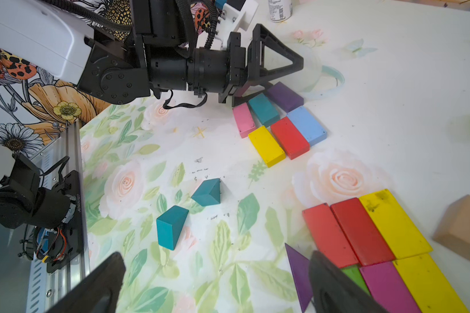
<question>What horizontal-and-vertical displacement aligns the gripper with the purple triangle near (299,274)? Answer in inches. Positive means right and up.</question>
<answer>(+3.2, -3.9)</answer>
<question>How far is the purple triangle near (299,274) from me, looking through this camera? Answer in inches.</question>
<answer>7.5</answer>
